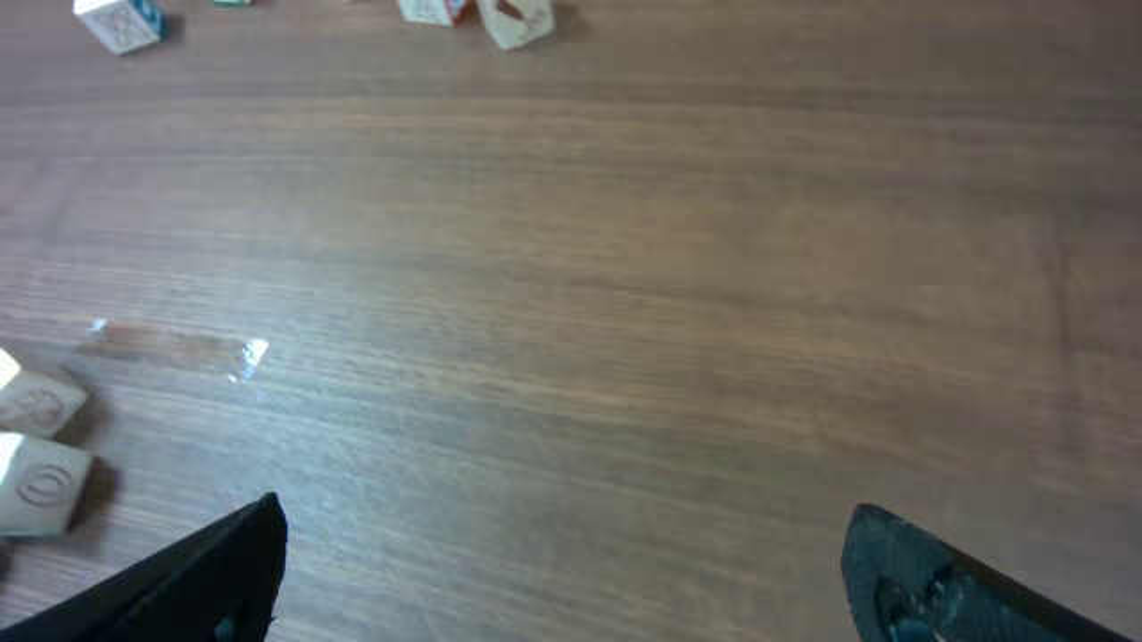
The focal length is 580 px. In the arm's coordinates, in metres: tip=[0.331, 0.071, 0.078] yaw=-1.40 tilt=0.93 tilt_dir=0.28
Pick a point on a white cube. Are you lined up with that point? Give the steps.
White cube: at (129, 34)
Going straight down, the gripper lands at: (606, 577)
Error right in the picture ≈ -0.282 m
Error up in the picture ≈ 0.299 m
Picture right, in the arm's axes = (cos(yaw), sin(yaw)) = (cos(-1.40), sin(-1.40)) = (0.170, -0.985)
Picture up, in the arm's axes = (-sin(yaw), cos(yaw)) = (0.985, 0.170)
Move = error right × picture right + error up × picture up = -0.282 × (0.170, -0.985) + 0.299 × (0.985, 0.170) = (0.247, 0.329) m
New position = tip + move = (0.331, 0.071) + (0.247, 0.329) = (0.578, 0.400) m
Length of the move = √(0.247² + 0.329²) = 0.411 m
Lined up (within 0.02 m)? 0.411 ≥ 0.02, so no
